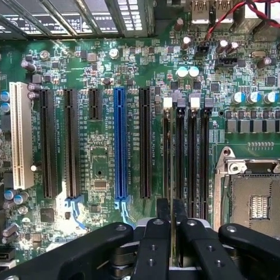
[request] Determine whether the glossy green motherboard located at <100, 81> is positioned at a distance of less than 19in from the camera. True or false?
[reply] True
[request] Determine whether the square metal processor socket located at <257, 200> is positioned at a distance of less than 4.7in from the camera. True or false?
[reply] False
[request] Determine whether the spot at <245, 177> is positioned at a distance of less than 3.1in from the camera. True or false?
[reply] False
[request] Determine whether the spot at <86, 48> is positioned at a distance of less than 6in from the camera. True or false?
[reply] False
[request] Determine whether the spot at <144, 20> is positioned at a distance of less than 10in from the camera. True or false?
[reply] True
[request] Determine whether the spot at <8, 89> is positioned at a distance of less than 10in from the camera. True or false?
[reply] True
